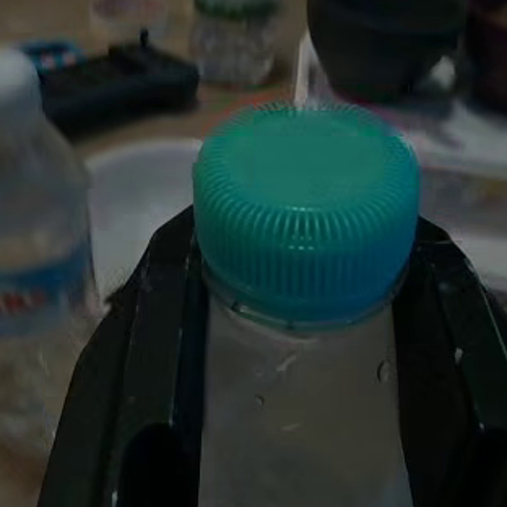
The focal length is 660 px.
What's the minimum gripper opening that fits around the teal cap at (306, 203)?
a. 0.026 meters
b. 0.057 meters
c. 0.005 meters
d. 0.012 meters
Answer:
a
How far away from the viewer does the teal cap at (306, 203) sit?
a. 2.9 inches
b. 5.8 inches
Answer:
a
